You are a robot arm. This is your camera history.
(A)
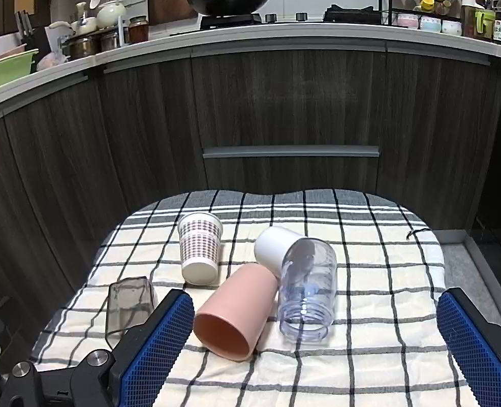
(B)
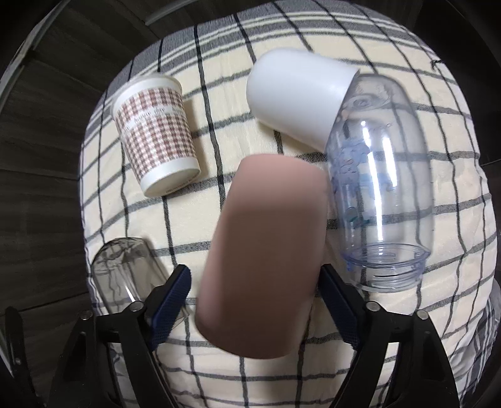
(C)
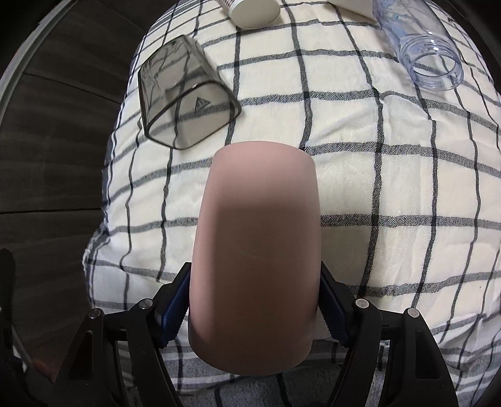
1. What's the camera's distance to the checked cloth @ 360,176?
roughly 12cm
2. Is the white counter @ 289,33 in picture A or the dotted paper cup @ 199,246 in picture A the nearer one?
the dotted paper cup
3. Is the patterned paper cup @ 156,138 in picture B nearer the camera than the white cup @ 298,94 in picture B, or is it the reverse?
the white cup
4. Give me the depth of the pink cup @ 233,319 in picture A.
roughly 31cm
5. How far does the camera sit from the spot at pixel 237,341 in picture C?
roughly 7cm
